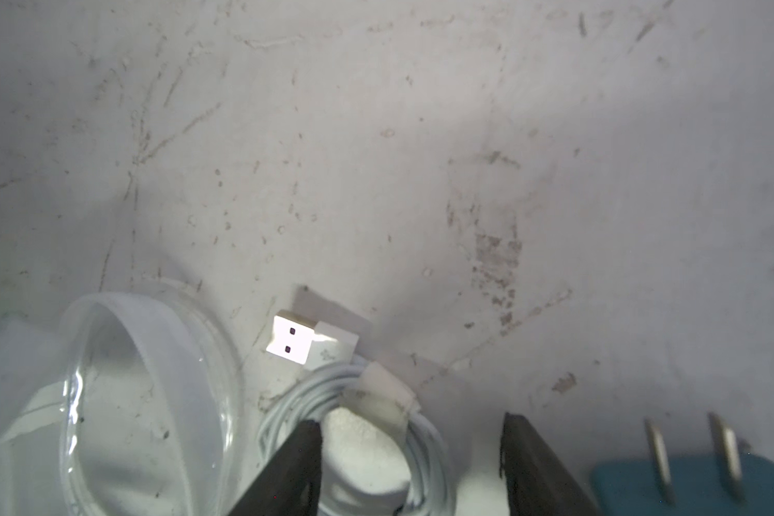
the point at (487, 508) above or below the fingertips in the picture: Below
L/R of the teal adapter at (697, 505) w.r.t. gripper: Right
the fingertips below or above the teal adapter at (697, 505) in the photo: Above
